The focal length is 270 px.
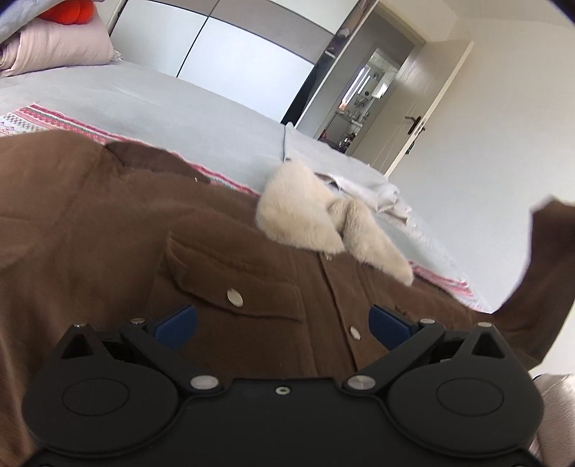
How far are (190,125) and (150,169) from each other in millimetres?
331

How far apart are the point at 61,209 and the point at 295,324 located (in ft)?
0.651

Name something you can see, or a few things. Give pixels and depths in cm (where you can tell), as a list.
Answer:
- pink-patterned cloth (43, 120)
- grey bed (162, 104): 57.2 cm
- cream fleece collar (306, 212): 32.7 cm
- flap chest pocket (234, 291): 20.1 cm
- brown jacket (108, 230): 16.4 cm
- crumpled pale grey cloth (377, 194): 76.8 cm

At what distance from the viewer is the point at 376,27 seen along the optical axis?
8.385 ft

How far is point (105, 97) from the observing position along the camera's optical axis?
438 mm

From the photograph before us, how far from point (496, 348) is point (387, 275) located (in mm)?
299

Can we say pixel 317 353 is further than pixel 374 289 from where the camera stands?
No

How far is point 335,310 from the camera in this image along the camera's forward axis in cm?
24.9

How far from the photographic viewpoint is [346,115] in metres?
3.911

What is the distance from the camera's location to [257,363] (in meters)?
0.162

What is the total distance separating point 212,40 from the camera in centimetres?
142.6

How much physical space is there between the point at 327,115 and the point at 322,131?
26.3cm

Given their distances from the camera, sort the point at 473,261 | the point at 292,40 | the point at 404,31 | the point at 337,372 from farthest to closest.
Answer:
1. the point at 404,31
2. the point at 292,40
3. the point at 473,261
4. the point at 337,372

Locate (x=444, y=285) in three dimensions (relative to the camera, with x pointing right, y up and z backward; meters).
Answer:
(0.409, -0.106, -0.579)

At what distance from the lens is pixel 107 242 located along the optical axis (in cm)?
15.8

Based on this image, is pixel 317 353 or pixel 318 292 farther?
pixel 318 292

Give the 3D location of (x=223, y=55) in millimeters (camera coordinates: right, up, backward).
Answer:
(-405, 1308, -1505)

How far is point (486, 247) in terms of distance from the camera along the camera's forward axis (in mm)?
1191
